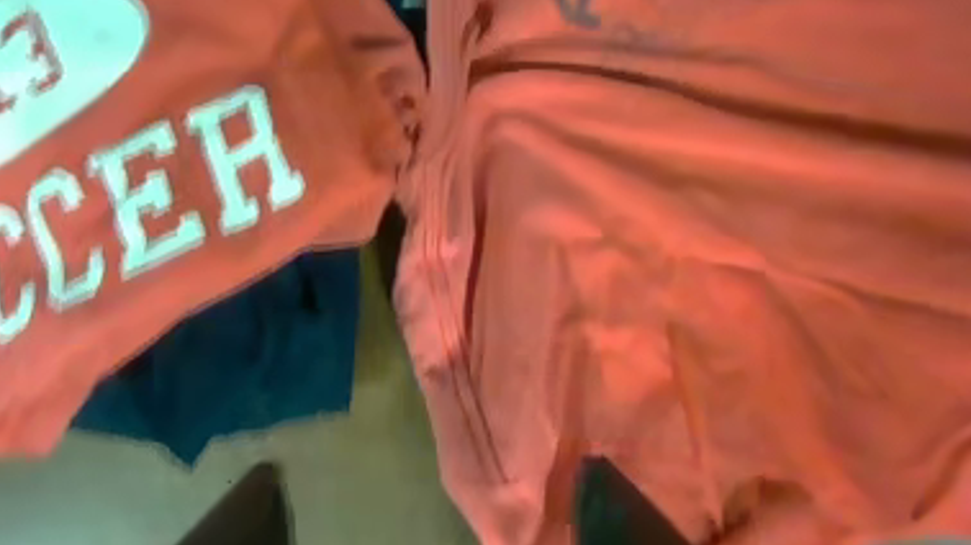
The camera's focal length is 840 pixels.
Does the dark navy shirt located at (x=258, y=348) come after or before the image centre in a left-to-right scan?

Before

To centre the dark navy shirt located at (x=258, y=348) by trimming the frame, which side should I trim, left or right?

Right

